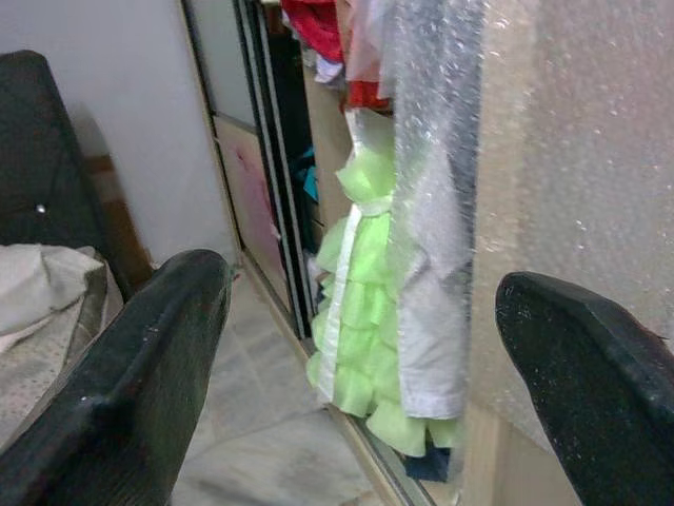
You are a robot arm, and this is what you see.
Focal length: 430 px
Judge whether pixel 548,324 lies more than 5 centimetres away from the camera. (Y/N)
Y

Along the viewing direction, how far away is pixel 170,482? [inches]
Around 2.9 inches.

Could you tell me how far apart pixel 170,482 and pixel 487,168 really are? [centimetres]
It comes to 28.9 centimetres.

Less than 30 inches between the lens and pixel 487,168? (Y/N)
Y

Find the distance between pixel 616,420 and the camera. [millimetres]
That's 64 millimetres.

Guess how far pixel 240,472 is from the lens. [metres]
It's roughly 0.963 metres from the lens.

